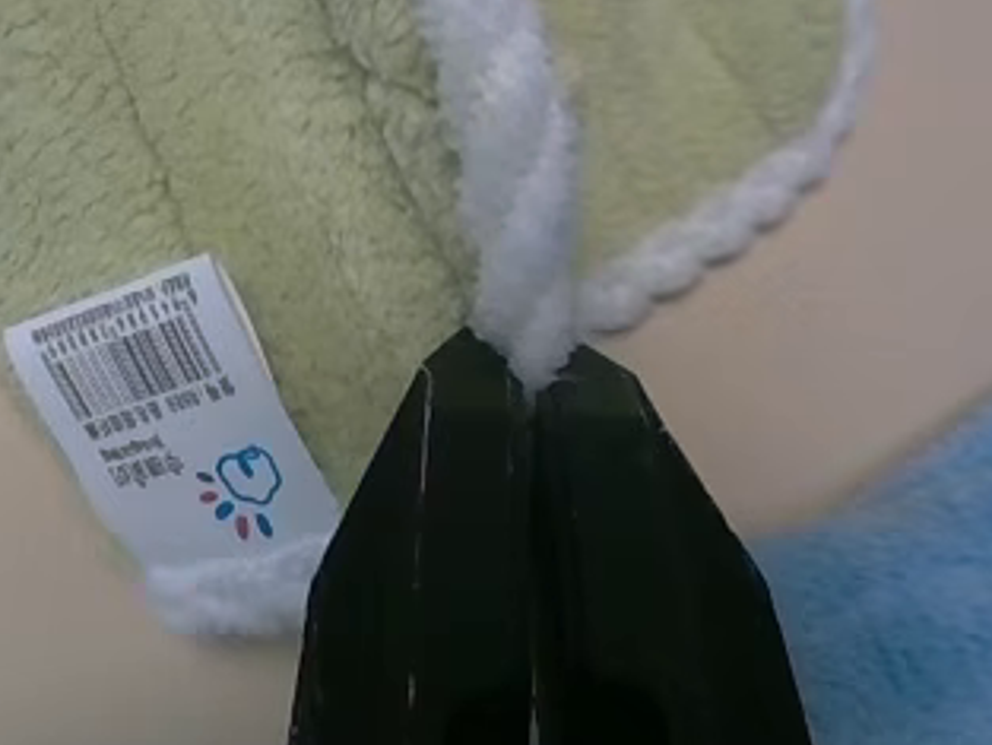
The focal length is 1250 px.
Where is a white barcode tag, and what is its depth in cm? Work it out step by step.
Pixel: (169, 416)
Endpoints: (106, 293), (233, 556)
Apparent span = sqrt((233 - 106)**2 + (556 - 293)**2) = 292 px
Physical span ~ 3.3 cm
Depth = focal length * physical span / apparent span = 1250 * 3.3 / 292 = 14.1 cm
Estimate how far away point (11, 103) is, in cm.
14.1
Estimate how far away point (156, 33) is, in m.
0.142
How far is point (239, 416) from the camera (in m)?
0.135
